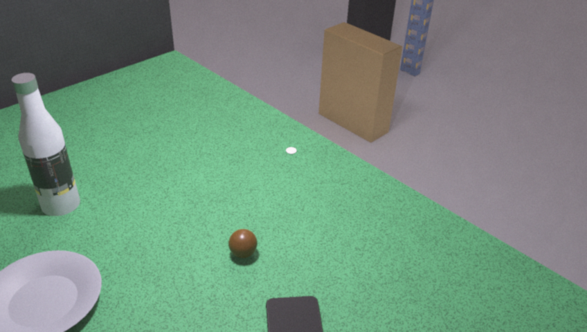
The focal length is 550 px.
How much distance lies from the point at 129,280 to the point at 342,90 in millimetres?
1896

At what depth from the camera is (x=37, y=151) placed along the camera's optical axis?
802 mm

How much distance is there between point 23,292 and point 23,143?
0.211 m

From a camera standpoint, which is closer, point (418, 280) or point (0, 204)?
point (418, 280)

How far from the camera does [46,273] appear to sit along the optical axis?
0.778m

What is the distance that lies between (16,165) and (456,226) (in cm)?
76.5

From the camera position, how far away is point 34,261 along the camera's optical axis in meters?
0.783

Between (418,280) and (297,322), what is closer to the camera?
(297,322)

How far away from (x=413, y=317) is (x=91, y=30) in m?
0.912

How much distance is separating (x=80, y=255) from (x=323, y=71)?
76.40 inches

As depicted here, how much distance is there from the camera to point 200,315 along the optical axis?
736 millimetres

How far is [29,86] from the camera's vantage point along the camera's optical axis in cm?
75.9

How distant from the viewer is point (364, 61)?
2378mm

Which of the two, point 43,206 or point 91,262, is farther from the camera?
point 43,206

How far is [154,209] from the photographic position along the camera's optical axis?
2.949ft

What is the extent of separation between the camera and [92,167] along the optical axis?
98.3cm

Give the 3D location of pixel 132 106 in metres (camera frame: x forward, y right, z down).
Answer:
(1.147, -0.334, -0.123)

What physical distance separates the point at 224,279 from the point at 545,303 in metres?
0.451

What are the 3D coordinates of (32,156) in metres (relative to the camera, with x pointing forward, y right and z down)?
(0.809, -0.383, -0.014)

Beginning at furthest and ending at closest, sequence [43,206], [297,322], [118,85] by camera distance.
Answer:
[118,85] → [43,206] → [297,322]

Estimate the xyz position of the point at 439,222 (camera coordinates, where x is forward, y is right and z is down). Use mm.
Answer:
(897, 238, 92)

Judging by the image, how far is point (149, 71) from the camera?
50.04 inches

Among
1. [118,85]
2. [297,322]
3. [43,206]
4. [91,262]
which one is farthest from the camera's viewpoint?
[118,85]
